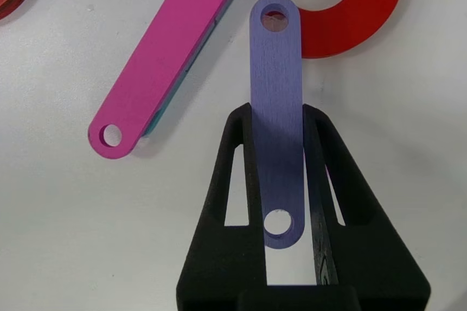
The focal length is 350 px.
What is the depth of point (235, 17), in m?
0.147
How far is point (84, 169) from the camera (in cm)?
15.8
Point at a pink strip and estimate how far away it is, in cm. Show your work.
Pixel: (194, 4)
Edge pixels: (150, 25), (196, 52)
Size in pixels = sqrt((196 - 150)^2 + (52 - 25)^2) = 53 px
Real size: about 2.1 cm
Depth = focal length * real size / size in pixels = 350 * 2.1 / 53 = 13.9 cm
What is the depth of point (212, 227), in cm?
7.9
